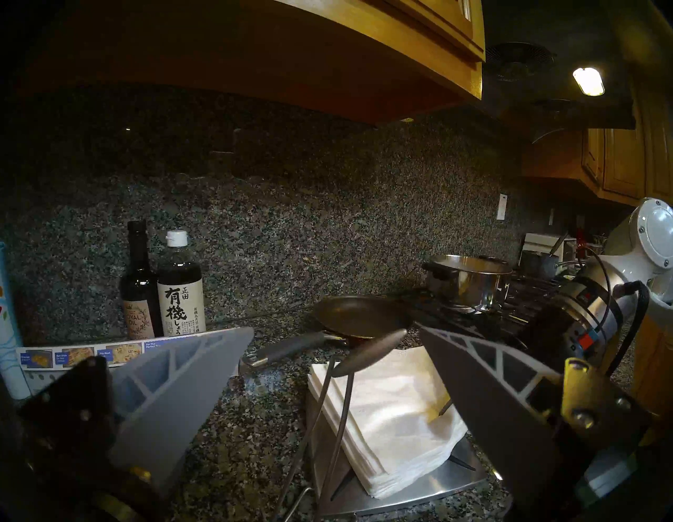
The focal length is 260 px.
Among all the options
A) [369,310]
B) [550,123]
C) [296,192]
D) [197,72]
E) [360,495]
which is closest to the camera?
[360,495]

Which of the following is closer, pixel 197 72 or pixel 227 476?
pixel 227 476

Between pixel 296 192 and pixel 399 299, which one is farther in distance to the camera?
pixel 399 299

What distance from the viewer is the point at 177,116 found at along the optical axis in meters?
0.40

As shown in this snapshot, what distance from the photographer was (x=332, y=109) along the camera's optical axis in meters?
0.53

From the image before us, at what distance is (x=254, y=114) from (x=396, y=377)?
1.694 ft

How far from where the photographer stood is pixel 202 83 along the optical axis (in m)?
0.39

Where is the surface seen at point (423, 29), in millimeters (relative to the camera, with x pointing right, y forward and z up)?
(121, 293, 318)

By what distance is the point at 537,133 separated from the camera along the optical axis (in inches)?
38.07

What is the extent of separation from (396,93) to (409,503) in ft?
1.96

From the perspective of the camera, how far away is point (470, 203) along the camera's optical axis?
0.92 metres

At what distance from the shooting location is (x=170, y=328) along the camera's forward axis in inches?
14.66

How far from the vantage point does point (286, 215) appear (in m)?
0.55

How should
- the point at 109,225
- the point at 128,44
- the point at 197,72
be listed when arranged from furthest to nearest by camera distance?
1. the point at 109,225
2. the point at 197,72
3. the point at 128,44

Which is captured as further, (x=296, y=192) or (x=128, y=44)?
(x=296, y=192)

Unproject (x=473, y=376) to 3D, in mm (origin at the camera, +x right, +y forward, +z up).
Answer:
(43, 74, -35)

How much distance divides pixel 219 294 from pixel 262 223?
17.1 centimetres

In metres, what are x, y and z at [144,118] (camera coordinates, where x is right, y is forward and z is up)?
(-0.323, 0.368, 0.243)

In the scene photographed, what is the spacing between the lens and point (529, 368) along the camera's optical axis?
0.208ft

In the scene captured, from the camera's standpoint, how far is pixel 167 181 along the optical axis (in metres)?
0.42

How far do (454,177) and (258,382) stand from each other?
0.84 meters

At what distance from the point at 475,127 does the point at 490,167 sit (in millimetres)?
188

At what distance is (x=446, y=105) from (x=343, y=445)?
0.54 metres
